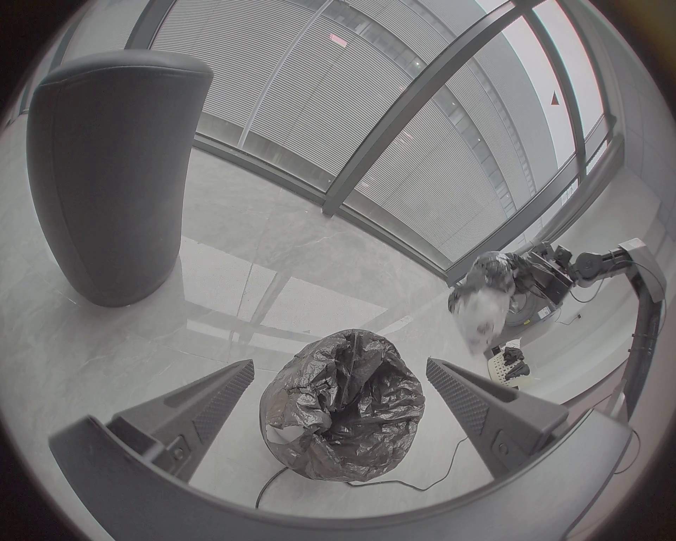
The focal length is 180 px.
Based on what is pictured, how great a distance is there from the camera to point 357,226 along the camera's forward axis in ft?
3.972

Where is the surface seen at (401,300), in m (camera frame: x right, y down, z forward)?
(0.354, 0.155, 0.970)

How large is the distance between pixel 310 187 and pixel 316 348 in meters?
1.022

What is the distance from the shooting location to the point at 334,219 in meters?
1.067

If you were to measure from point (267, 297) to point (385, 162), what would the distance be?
965 millimetres

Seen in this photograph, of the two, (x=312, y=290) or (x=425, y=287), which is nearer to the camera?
(x=312, y=290)

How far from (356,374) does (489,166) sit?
1.497 m

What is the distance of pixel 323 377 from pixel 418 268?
143.9cm

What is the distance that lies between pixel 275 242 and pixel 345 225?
0.544 metres

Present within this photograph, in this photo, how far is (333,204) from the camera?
100.4 centimetres

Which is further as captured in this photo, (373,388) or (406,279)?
(406,279)

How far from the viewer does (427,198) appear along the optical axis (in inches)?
44.62

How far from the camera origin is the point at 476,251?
148.6 centimetres

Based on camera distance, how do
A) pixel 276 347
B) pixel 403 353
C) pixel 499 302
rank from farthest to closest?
pixel 403 353, pixel 276 347, pixel 499 302

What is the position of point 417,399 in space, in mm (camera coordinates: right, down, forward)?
(142, 226, 269)

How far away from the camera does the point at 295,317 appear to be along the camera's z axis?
53.6cm

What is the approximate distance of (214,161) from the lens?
0.732 m

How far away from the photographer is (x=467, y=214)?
123.0 centimetres

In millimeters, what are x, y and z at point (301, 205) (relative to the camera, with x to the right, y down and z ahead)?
(-198, -361, 950)

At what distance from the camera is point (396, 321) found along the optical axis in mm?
821

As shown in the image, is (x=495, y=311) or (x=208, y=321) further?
(x=208, y=321)

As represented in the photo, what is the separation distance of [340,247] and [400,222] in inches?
25.13

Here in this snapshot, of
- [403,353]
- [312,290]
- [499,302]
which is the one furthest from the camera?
[403,353]
